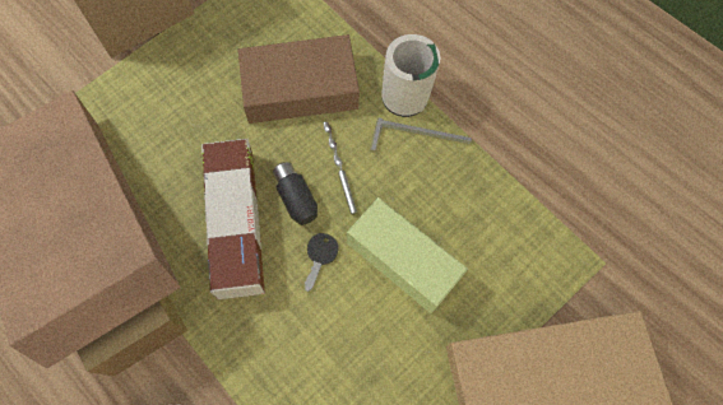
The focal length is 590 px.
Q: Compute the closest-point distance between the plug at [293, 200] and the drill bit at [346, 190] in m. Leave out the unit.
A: 0.02
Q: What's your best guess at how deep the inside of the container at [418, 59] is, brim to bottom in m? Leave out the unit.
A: 0.05
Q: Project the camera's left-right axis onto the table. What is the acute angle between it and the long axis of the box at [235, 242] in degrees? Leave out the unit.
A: 82
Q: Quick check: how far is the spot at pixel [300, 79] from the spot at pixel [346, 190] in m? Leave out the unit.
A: 0.09
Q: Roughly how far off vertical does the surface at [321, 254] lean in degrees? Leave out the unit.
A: 90
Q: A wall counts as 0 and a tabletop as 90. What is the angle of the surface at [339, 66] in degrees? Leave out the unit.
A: 90
